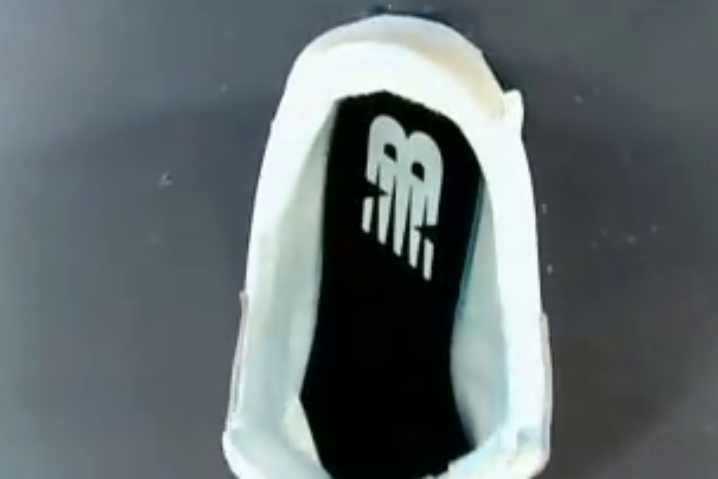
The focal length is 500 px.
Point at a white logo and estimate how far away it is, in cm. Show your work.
Position in the image: (401, 162)
Edge pixels: (378, 195), (439, 200)
Apparent size = √((439 − 378)² + (200 − 195)²) = 61 px
True size ≈ 2.3 cm
Distance = focal length × true size ÷ apparent size = 500 × 2.3 ÷ 61 = 18.9 cm
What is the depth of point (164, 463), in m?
0.288
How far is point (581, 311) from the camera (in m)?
0.227
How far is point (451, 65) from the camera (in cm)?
10.8
